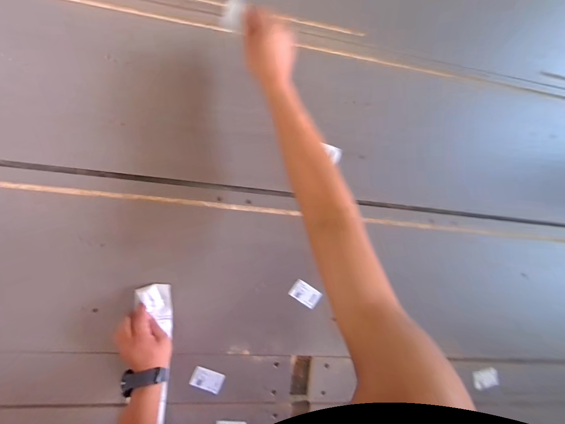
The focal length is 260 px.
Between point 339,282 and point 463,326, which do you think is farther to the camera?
point 463,326

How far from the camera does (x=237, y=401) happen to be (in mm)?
573

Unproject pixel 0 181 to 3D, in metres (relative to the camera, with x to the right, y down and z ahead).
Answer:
(-0.513, -0.055, 0.481)

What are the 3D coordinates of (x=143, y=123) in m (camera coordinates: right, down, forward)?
(-0.288, -0.184, 0.550)

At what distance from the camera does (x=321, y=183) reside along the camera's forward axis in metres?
0.386

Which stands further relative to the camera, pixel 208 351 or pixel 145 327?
pixel 208 351

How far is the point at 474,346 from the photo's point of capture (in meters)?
1.041

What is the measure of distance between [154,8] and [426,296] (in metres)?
1.307

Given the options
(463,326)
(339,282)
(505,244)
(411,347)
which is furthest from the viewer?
(463,326)

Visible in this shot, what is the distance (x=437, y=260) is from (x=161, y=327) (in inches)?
39.67

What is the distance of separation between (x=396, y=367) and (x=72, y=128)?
661 mm

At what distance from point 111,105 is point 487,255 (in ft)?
3.696

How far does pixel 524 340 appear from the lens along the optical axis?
35.95 inches

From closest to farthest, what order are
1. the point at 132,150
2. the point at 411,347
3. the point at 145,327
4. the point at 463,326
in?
the point at 411,347 < the point at 145,327 < the point at 132,150 < the point at 463,326

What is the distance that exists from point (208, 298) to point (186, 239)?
14.8 centimetres

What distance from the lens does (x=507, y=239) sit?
77.4 cm

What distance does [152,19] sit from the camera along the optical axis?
498 millimetres

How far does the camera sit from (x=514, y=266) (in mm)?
818

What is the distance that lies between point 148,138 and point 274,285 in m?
0.440

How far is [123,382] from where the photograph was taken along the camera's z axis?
48.0 cm

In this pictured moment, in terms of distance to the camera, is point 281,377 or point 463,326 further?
point 463,326

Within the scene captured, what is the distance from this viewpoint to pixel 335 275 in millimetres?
343

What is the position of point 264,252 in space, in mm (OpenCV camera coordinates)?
(-46, 103, 667)
